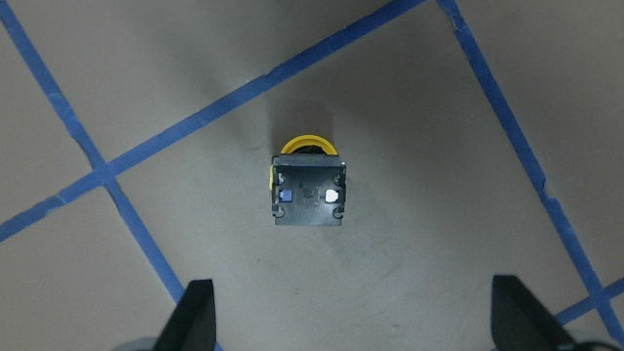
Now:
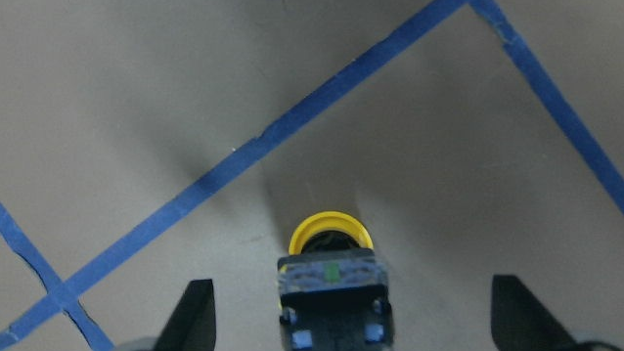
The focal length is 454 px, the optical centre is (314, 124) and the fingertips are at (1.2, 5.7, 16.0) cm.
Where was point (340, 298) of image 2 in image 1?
[313, 173]
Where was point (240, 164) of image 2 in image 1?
[250, 93]
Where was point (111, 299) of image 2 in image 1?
[140, 180]
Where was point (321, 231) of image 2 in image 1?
[303, 147]
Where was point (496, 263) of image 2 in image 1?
[426, 188]
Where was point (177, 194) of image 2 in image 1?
[201, 108]
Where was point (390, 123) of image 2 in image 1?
[364, 77]
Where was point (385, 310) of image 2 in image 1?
[342, 184]
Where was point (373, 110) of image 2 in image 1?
[353, 66]
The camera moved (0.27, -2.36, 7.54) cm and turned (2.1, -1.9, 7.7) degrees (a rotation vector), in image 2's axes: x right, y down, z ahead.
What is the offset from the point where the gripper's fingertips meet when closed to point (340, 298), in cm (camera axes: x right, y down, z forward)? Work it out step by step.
In image 1: (313, 173)
Lens distortion: small
Corrected for the turn = (313, 173) rotated by (-2.1, 1.9, -7.7) degrees = (336, 189)
Parallax in y = 189 − 298 = -109 px
Pixels from centre = 189 − 124 = 65 px
Depth = (focal length × move down − pixels from centre × move ahead) / parallax = (454 × (-2.36) − 65 × 7.54) / (-109) = (-1071.44 − 490.1) / (-109) = -1561.54 / (-109) = 14.3 cm
Right of the camera = (x − centre x) × depth / focal length = (340 − 314) × 14.3 / 454 = 0.8 cm
Down from the camera = (y − centre y) × depth / focal length = (298 − 124) × 14.3 / 454 = 5.5 cm
From the fingertips = (right, down, depth) − fingertips = (0.8, 5.5, 14.3) − (1.2, 5.7, 16.0) = (-0.4, -0.2, -1.7) cm
If I closed now, would that point be between the fingertips? yes
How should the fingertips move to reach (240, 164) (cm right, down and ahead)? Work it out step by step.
In image 1: (250, 93)
Lens distortion: small
Corrected for the turn = (250, 93) rotated by (-2.1, 1.9, -7.7) degrees = (263, 118)
Parallax in y = 118 − 164 = -46 px
Pixels from centre = 118 − 124 = -6 px
Depth = (focal length × move down − pixels from centre × move ahead) / parallax = (454 × (-2.36) − (-6) × 7.54) / (-46) = (-1071.44 − (-45.24)) / (-46) = -1026.2 / (-46) = 22.3 cm
Right of the camera = (x − centre x) × depth / focal length = (240 − 314) × 22.3 / 454 = -3.6 cm
Down from the camera = (y − centre y) × depth / focal length = (164 − 124) × 22.3 / 454 = 2.0 cm
From the fingertips = (right, down, depth) − fingertips = (-3.6, 2.0, 22.3) − (1.2, 5.7, 16.0) = (-4.8, -3.7, 6.3) cm
If I closed now, would that point be between the fingertips? no
